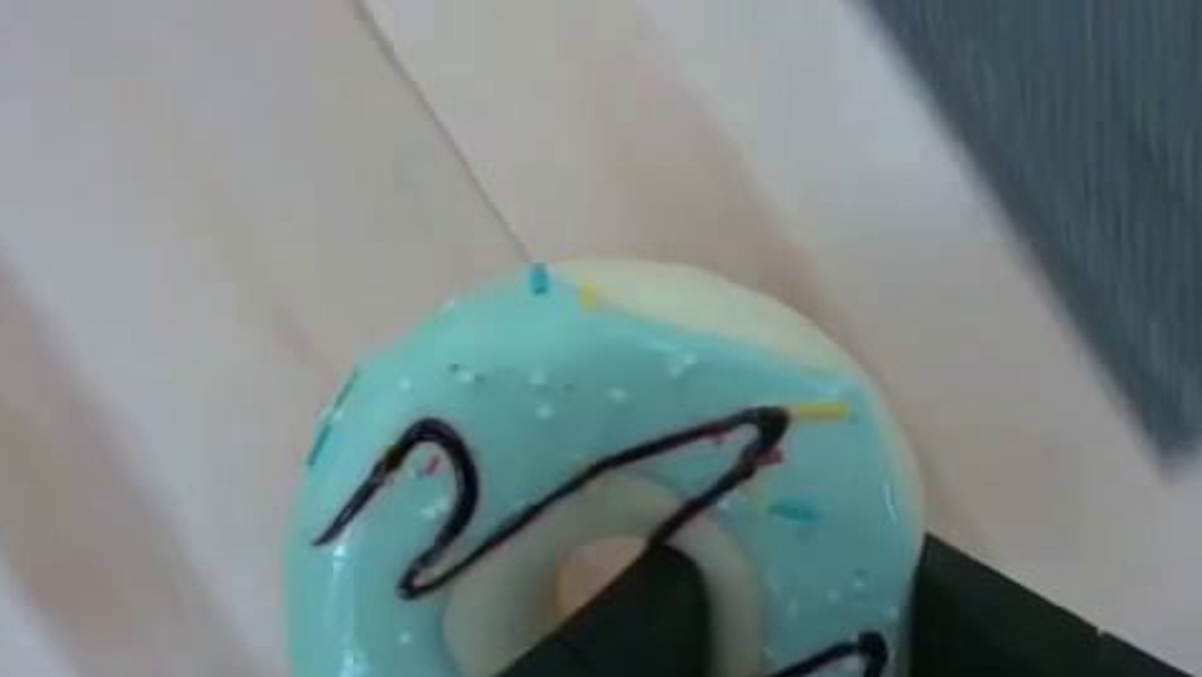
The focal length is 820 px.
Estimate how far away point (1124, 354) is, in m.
0.143
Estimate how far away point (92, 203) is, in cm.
16.0
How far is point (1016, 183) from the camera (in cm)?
14.2
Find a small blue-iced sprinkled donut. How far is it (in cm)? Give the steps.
Location: (612, 400)
Edges: (320, 422), (902, 648)
Apparent size = √((902 − 320)² + (648 − 422)²) = 624 px
Real size ≈ 7.2 cm
Depth = focal length × real size ÷ apparent size = 820 × 7.2 ÷ 624 = 9.5 cm
